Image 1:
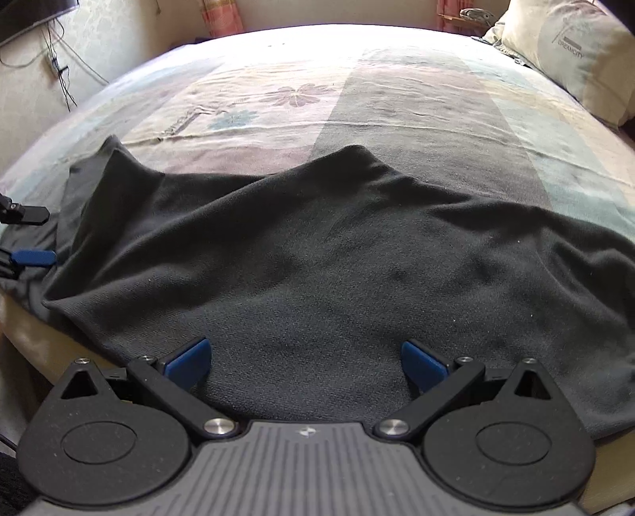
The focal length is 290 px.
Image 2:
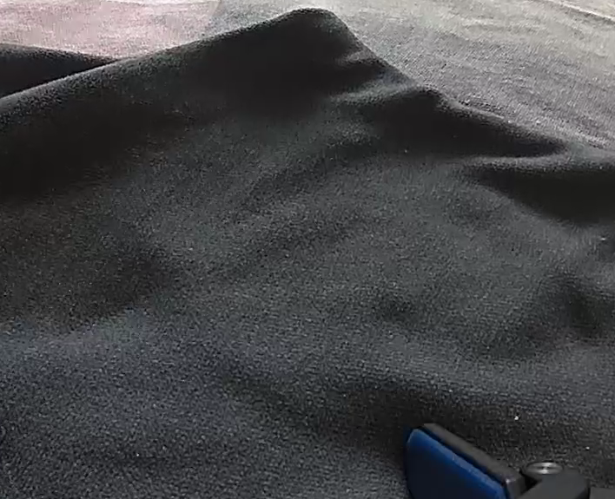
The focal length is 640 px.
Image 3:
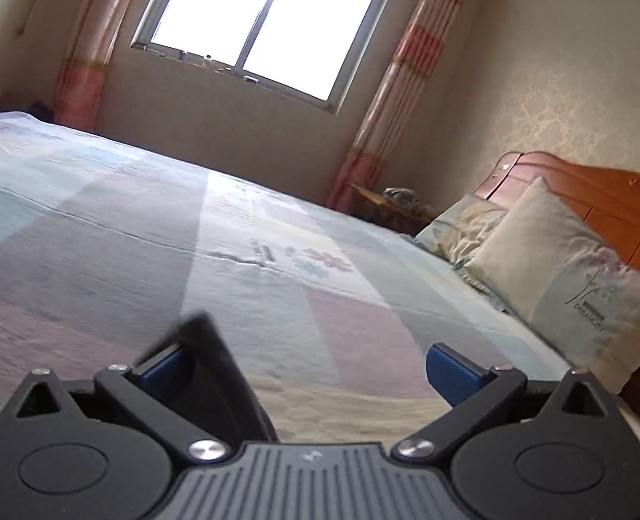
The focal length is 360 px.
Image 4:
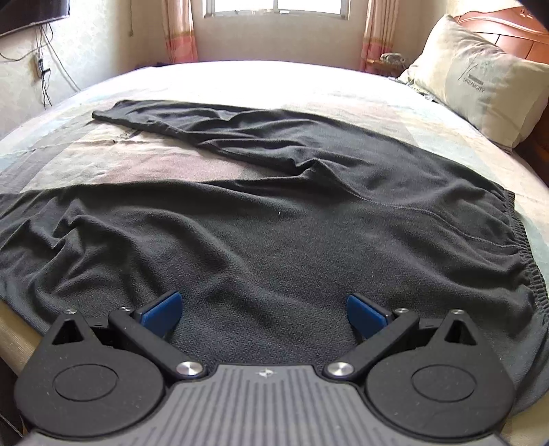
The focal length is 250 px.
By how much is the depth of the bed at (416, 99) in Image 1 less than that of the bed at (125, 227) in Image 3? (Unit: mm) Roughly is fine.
138
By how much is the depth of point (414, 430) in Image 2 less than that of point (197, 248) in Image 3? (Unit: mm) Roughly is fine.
370
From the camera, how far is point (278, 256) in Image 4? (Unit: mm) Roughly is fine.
171
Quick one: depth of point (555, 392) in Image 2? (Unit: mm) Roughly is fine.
161
